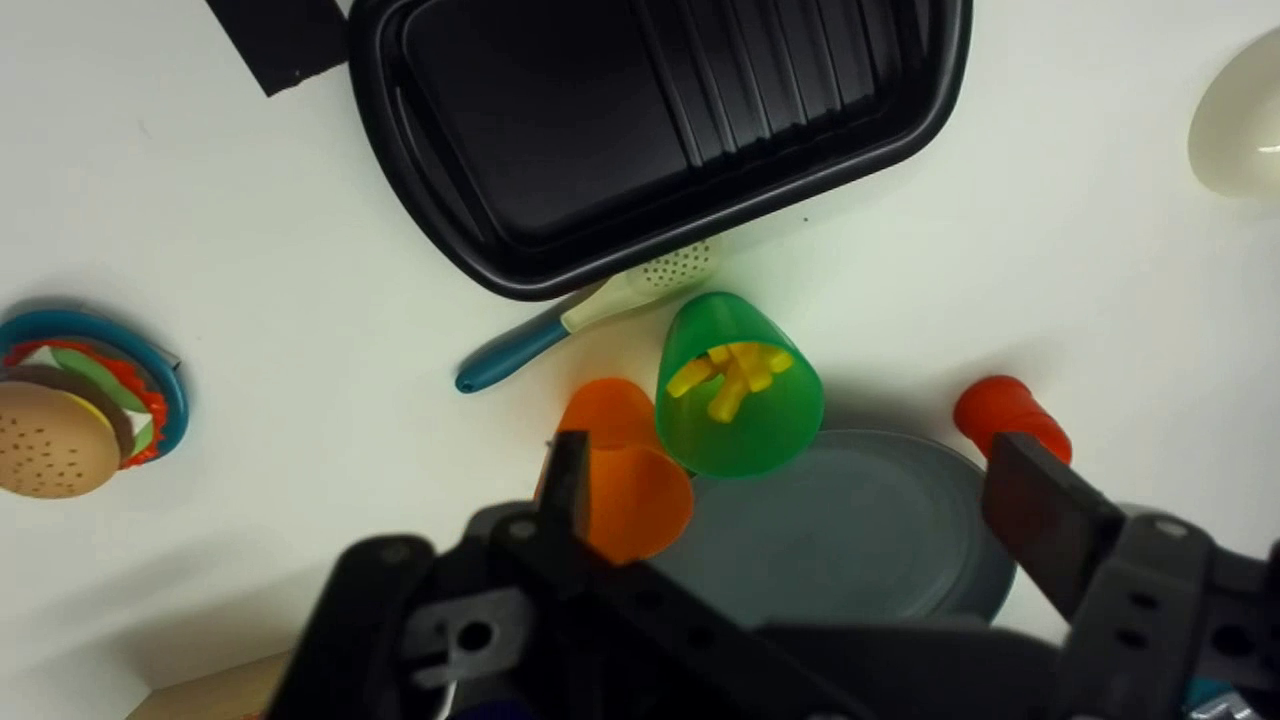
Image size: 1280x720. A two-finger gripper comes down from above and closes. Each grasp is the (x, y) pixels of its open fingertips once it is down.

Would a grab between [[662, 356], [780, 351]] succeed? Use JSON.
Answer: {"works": false, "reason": "too_narrow"}

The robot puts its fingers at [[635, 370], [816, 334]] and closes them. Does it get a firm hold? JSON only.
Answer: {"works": true}

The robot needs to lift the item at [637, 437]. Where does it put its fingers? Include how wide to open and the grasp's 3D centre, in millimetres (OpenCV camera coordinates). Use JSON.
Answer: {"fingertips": [[636, 357], [806, 350]], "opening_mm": 90, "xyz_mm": [41, -5, 384]}

